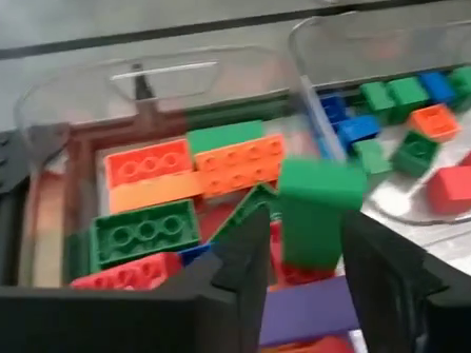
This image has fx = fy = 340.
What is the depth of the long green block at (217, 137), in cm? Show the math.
True size ≈ 6.0 cm
Edges: (189, 143), (263, 128)
Apparent size = √((263 − 189)² + (143 − 128)²) = 76 px
Depth = focal length × true size ÷ apparent size = 340 × 6.0 ÷ 76 = 26.8 cm
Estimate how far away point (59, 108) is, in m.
0.295
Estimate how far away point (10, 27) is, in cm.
164.8
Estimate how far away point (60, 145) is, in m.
0.279
